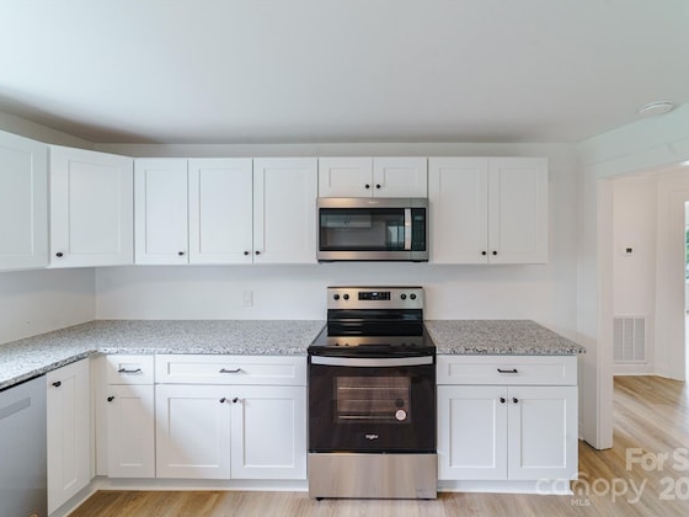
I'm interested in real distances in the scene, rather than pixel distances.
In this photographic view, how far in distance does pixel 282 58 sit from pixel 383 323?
5.88 feet

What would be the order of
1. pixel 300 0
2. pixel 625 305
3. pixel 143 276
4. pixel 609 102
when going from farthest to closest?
1. pixel 625 305
2. pixel 143 276
3. pixel 609 102
4. pixel 300 0

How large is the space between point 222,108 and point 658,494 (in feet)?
11.5

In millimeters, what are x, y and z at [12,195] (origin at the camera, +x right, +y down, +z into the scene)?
(-1788, -344, 1826)

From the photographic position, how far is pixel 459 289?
8.24 feet

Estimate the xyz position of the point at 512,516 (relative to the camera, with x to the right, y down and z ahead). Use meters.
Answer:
(0.94, 1.44, 1.76)

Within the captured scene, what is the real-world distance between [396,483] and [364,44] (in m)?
2.25

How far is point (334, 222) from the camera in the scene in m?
2.16

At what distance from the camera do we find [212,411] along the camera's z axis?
1.97 meters

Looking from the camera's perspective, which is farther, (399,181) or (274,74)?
(399,181)

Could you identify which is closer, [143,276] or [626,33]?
[626,33]

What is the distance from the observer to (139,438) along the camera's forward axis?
2.00m

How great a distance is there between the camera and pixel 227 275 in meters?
2.62

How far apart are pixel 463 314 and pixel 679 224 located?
2989 mm

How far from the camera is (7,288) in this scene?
6.81 feet

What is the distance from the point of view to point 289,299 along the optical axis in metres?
2.59

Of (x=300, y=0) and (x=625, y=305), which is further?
(x=625, y=305)

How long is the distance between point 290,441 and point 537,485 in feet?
4.98

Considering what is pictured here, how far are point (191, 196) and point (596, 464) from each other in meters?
3.38

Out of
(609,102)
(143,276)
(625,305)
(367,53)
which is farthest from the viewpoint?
(625,305)

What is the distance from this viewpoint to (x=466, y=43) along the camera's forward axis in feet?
4.06

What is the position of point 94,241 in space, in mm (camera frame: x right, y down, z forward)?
(-1627, -109, 2178)

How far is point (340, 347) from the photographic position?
191cm
